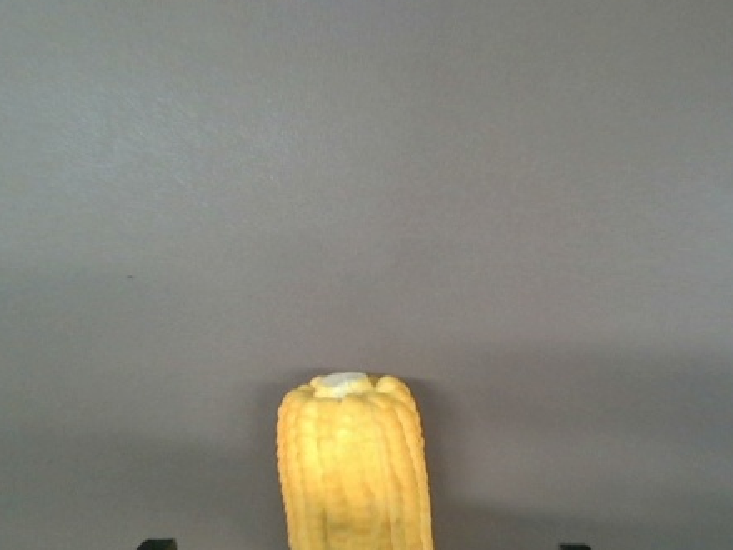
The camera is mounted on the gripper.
Prompt: is the camera less than 0.13 m away from the surface at x=447, y=190
Response: no

Prompt: Find the depth of the surface at x=653, y=220.
Response: 0.235 m

Prompt: the surface at x=702, y=74 further than 0.53 m from cam
Response: no

